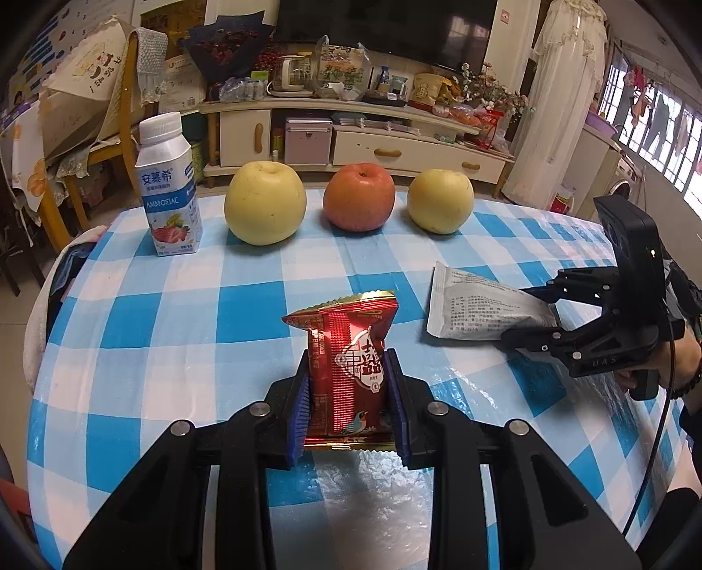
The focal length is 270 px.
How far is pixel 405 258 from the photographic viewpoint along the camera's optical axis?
285 millimetres

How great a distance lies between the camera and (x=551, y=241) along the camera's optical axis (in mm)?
393

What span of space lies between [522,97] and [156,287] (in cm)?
194.6

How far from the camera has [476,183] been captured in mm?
1507

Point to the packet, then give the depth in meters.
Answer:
(478,306), 0.208 meters

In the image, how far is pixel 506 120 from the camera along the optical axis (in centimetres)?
128.0

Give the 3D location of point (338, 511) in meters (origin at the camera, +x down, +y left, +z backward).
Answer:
(0.129, 0.008, -0.119)

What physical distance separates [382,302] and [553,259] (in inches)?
15.47

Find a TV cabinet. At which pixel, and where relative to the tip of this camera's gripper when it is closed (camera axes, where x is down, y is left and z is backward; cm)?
[395,148], offset (-74.8, -21.6, -108.8)

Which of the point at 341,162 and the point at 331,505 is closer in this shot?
the point at 331,505

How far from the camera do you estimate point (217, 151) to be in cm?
107.0

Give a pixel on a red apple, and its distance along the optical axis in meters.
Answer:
(359,197), 0.258 meters

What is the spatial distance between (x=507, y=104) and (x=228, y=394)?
1940mm

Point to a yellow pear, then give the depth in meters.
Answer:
(264, 202), 0.218 meters

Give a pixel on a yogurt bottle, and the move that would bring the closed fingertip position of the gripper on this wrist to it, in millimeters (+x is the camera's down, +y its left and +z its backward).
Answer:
(168, 188), offset (-123, 159, -50)

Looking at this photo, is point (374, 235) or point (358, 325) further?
point (374, 235)

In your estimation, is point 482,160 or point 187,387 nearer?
point 187,387

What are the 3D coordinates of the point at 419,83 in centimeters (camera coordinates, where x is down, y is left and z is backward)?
(-118.0, -38.3, -117.7)

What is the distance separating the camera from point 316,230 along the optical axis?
0.293 meters

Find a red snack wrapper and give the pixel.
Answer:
[347,351]

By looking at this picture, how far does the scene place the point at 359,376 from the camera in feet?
0.342

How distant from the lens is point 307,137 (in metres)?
1.073

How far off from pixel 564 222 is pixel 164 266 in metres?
0.762
